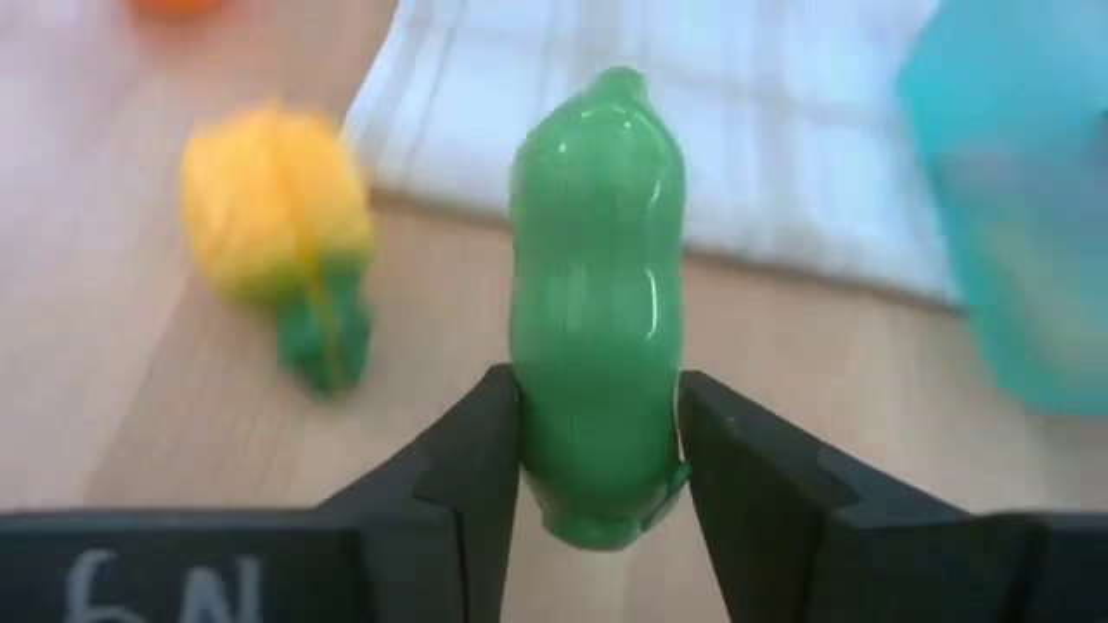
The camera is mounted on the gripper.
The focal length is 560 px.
Prompt: To tow the cloth at (771,70) toward the nearer side edge of the picture, do you pull it right?
Response: yes

Prompt: The lumpy yellow fruit at (274,208) lands on which side, right or left, if the image is flipped side-to-side?
Response: right

